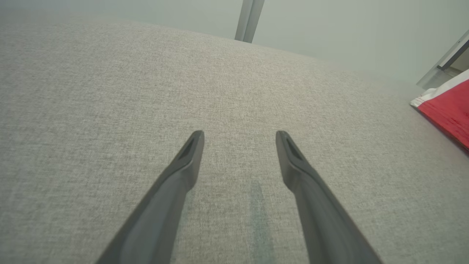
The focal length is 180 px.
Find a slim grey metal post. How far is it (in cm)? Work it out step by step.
Position in the image: (249, 20)
Opposite edges: (239, 17), (258, 21)
Size in the image = √((258 - 239)² + (21 - 17)²) = 19 px
Actual size ≈ 6.8 cm
Distance = focal length × actual size / size in the image = 180 × 6.8 / 19 = 64.4 cm
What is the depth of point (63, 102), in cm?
13.8
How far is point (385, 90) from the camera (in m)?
0.335
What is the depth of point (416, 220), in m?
0.145
